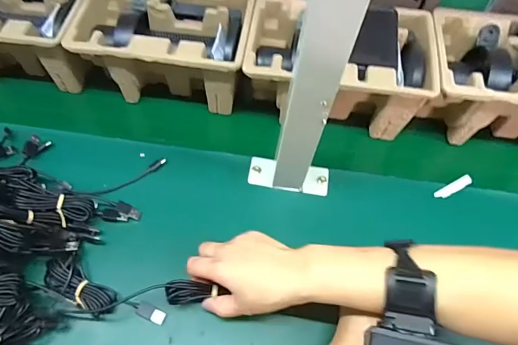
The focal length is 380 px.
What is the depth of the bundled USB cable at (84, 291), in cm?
42.1
